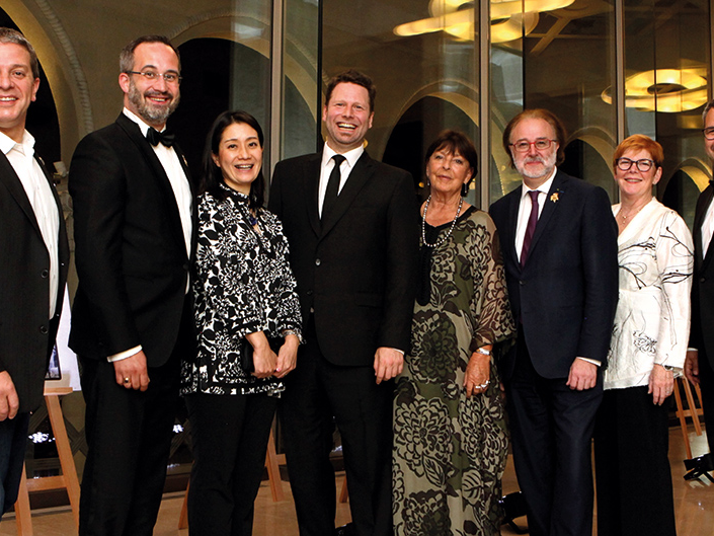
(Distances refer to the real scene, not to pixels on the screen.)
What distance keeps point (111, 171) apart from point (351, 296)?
91 centimetres

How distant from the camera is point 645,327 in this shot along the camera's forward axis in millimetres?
2980

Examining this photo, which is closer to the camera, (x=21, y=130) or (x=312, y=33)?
(x=21, y=130)

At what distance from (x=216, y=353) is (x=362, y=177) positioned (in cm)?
84

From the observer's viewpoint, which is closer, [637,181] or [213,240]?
[213,240]

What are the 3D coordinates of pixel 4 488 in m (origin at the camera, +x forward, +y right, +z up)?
(2.09, -0.92, -0.58)

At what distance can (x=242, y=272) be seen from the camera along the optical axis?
254cm

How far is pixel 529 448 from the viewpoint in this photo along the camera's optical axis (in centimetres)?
304

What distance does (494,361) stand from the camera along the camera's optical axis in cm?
303

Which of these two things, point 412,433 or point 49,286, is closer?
point 49,286

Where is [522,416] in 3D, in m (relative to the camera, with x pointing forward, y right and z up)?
(3.06, 0.64, -0.58)

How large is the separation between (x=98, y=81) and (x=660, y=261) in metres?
3.26

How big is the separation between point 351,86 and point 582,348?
50.2 inches

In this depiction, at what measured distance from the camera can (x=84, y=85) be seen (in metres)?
4.58

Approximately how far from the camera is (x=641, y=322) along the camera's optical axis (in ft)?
9.80

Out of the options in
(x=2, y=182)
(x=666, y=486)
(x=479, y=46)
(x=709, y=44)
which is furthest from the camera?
(x=709, y=44)

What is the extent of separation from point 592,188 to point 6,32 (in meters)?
2.08

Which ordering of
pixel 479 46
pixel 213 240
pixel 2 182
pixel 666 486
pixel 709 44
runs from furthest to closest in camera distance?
pixel 709 44
pixel 479 46
pixel 666 486
pixel 213 240
pixel 2 182

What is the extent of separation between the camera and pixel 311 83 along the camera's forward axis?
204 inches

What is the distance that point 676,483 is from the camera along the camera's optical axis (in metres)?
5.10

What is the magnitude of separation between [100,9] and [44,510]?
2.76 metres

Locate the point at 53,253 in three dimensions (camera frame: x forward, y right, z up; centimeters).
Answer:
(220, -84, 4)

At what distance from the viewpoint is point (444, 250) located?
2.96m
